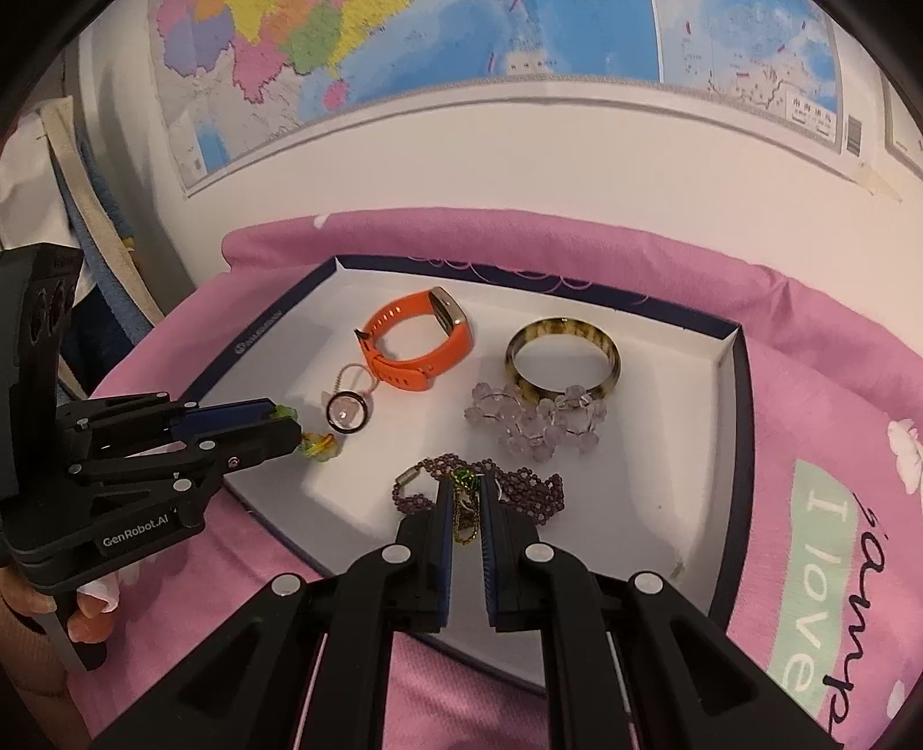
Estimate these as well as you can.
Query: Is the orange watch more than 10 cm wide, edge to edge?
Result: No.
